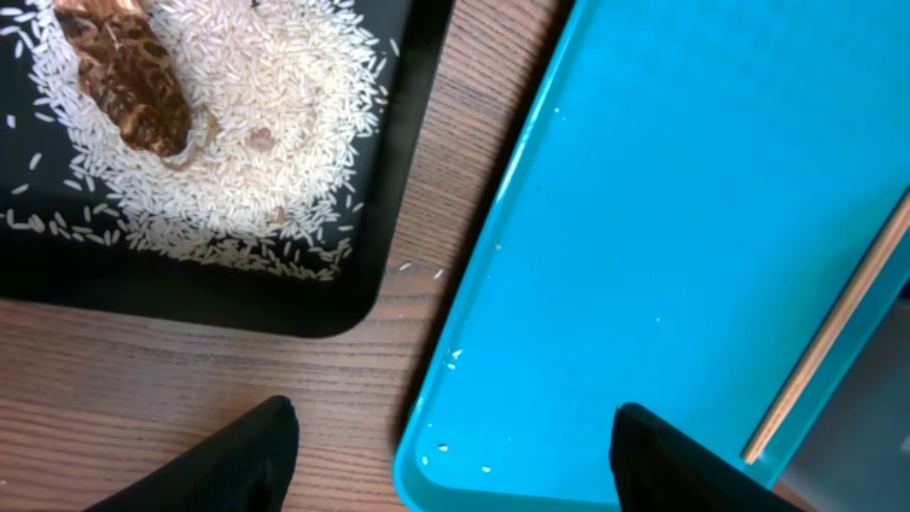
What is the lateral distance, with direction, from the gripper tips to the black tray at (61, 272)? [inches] From here, 6.2in to the left.
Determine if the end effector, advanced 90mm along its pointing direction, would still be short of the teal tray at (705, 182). Yes
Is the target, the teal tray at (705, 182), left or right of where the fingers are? Confirmed: right.
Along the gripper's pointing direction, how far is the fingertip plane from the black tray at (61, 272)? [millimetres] That'd be 90mm.
